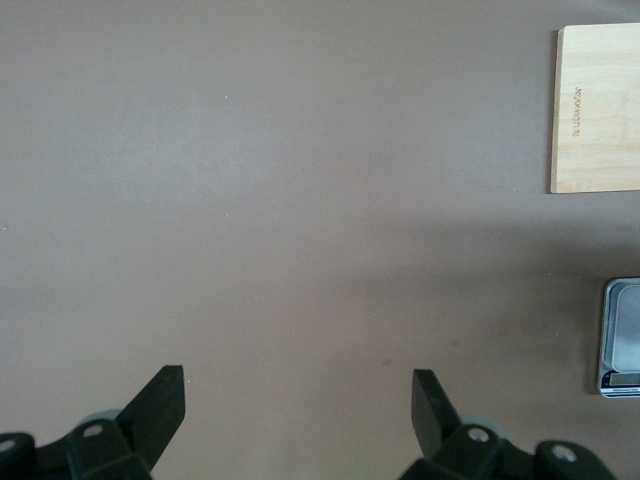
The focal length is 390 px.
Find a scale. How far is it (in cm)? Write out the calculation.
Location: (621, 335)
Edges: (618, 278), (618, 397)
Size in the image = 397 − 278 = 119 px
Real size ≈ 20.0 cm
Depth = focal length × real size / size in the image = 390 × 20.0 / 119 = 65.5 cm
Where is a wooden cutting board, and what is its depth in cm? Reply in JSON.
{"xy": [600, 109], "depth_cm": 58.2}
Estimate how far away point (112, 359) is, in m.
0.630
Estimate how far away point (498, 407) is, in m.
0.655
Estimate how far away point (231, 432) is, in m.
0.652
